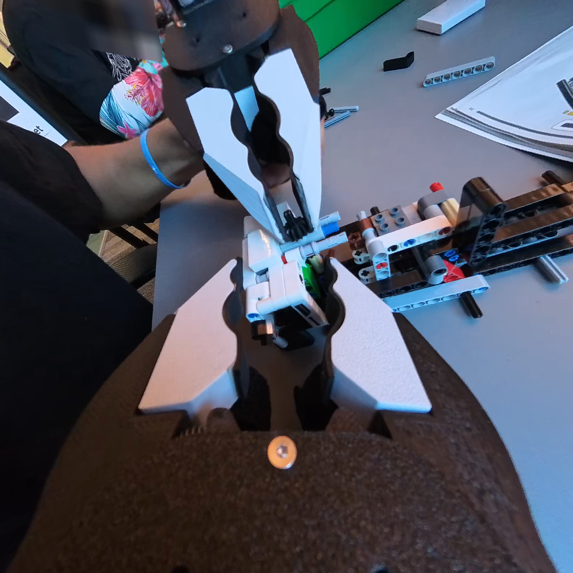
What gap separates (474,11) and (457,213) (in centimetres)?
33.4

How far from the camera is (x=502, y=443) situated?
54 millimetres

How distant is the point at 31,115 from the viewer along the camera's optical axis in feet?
1.46

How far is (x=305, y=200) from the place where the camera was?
11.8cm

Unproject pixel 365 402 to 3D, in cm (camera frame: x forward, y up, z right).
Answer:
(6.4, -3.1, 2.1)

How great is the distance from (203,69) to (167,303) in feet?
0.64

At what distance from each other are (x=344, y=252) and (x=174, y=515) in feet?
0.46

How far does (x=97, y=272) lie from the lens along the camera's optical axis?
240 mm

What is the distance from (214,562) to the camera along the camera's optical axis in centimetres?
3.7

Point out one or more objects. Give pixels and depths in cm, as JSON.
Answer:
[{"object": "gear", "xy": [294, 224], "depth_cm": 12.3}, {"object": "small white lego sub-assembly", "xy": [279, 288], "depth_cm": 11.7}, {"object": "grey beam", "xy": [459, 71], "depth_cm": 22.5}, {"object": "grey axle", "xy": [310, 245], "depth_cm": 12.5}]

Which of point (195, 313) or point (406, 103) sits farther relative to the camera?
point (406, 103)

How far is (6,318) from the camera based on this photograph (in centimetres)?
15.9

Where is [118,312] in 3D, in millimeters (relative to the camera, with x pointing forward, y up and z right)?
(238, -25, -167)

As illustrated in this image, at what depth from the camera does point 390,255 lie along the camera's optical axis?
0.14 metres

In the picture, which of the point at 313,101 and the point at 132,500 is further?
the point at 313,101

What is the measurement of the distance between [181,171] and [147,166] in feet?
0.13

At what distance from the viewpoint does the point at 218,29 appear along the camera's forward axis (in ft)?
0.46

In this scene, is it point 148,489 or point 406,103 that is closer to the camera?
point 148,489
